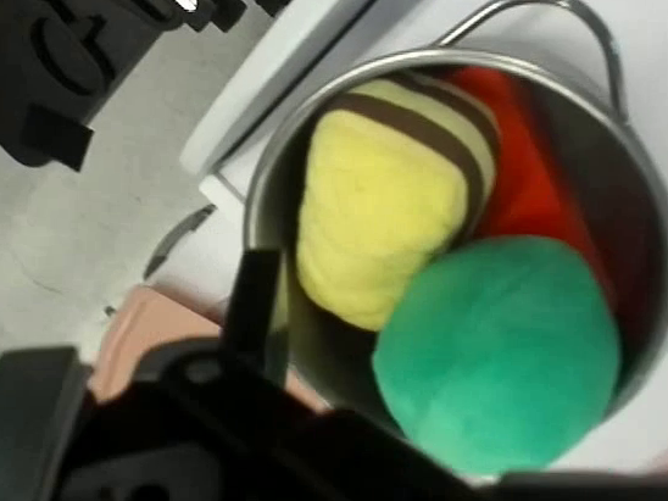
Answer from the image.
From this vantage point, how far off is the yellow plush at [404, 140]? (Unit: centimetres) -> 23.2cm.
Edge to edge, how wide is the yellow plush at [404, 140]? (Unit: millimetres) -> 46mm.
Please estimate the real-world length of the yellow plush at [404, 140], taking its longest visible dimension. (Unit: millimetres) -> 78mm.
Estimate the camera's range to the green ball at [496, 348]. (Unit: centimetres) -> 22.0cm.
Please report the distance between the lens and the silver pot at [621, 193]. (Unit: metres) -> 0.257m.
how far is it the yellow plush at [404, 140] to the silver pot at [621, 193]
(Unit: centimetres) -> 6.9cm.
